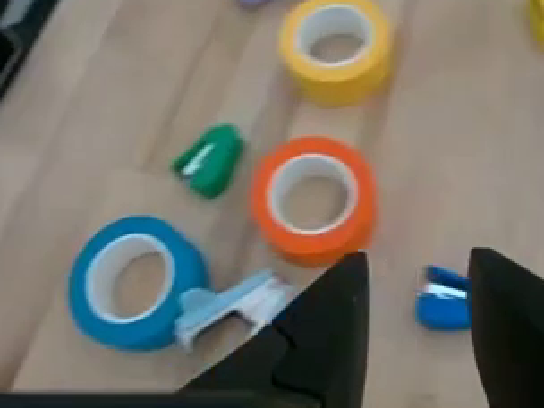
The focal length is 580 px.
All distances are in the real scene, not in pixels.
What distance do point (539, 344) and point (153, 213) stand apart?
0.893 ft

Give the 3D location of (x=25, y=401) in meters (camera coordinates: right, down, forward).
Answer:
(-0.015, 0.012, 0.038)

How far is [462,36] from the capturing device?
0.321m

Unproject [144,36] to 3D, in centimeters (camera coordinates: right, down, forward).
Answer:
(-7.9, -10.5, 37.2)

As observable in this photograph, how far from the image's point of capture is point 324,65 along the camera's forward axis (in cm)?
30.5

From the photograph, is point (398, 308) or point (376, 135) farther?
point (376, 135)

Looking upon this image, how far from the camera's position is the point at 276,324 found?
0.075 meters

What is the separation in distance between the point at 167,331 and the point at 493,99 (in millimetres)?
206

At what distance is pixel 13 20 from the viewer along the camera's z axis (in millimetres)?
402

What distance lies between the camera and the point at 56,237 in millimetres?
332

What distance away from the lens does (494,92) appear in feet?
0.996

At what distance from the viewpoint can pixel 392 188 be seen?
0.297 meters

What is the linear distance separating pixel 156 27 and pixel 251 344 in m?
0.335

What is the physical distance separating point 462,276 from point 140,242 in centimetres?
15.6

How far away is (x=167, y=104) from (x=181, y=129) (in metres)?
0.020

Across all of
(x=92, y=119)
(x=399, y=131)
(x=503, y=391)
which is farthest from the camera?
(x=92, y=119)

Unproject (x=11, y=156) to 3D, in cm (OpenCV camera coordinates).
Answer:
(-14.8, -2.8, 35.8)

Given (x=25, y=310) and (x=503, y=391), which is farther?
(x=25, y=310)

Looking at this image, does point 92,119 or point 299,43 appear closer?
point 299,43

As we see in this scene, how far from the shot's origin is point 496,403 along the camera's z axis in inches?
3.42

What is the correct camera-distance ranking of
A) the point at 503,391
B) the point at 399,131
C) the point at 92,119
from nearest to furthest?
1. the point at 503,391
2. the point at 399,131
3. the point at 92,119

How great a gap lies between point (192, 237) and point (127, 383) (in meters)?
0.076

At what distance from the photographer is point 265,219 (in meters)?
0.280
